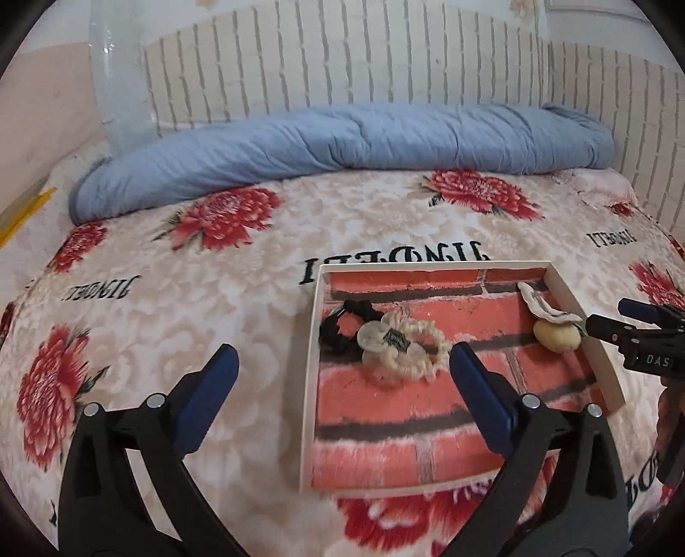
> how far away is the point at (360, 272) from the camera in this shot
about 12.3 inches
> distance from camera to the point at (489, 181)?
about 22.9 inches
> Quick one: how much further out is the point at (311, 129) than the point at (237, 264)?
about 8.0 inches
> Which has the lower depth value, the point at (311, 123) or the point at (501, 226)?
the point at (501, 226)
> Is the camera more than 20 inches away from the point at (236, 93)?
yes
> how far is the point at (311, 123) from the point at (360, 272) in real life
about 19.0 inches
